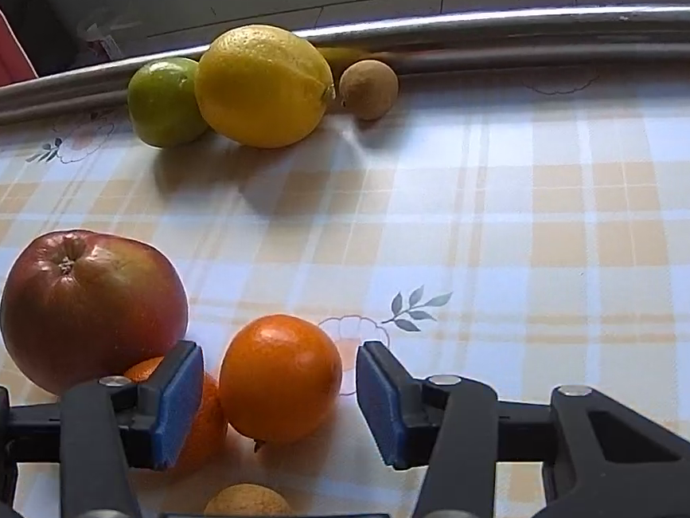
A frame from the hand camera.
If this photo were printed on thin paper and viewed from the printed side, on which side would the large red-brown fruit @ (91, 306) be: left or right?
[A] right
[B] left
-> [B] left
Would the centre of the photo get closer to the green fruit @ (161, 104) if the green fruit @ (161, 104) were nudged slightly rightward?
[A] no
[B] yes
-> [B] yes
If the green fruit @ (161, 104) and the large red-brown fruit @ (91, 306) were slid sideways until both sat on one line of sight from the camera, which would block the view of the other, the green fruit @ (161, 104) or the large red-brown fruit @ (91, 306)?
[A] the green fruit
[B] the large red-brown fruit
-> [B] the large red-brown fruit
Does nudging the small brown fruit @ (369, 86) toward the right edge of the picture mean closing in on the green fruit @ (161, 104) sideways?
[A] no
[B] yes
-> [A] no
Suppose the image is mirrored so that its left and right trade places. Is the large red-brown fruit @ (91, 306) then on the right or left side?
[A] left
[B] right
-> [B] right
